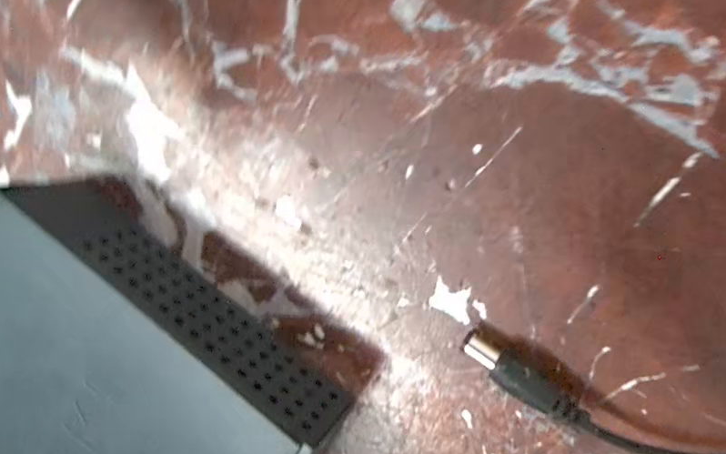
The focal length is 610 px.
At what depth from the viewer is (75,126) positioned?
0.195m

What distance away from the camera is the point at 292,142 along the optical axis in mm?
168

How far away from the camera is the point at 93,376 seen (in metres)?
0.175

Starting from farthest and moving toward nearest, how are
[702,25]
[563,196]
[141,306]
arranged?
[141,306] → [563,196] → [702,25]

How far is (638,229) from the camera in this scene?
0.448ft

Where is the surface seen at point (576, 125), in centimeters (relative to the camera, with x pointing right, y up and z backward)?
(5.1, 2.2, -13.8)

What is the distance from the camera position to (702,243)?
0.131m

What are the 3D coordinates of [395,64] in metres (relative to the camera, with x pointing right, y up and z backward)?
(0.009, 0.038, -0.153)

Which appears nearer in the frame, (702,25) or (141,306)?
(702,25)

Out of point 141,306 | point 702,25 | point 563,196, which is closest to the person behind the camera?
point 702,25

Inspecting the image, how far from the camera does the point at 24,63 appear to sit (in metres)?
0.197

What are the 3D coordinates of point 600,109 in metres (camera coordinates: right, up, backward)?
(0.056, 0.026, -0.135)

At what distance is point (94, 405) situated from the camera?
6.96 inches

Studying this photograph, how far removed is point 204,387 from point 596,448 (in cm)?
9.7

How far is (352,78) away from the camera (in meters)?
0.158

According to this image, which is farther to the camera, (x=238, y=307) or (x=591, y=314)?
(x=238, y=307)

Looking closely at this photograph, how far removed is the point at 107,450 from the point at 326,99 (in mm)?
100

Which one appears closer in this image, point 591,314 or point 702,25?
point 702,25

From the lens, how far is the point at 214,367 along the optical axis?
161 mm

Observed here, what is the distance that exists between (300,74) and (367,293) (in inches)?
2.22

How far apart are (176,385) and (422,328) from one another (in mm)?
60

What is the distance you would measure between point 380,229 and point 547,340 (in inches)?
1.97

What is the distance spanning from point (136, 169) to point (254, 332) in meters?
0.055
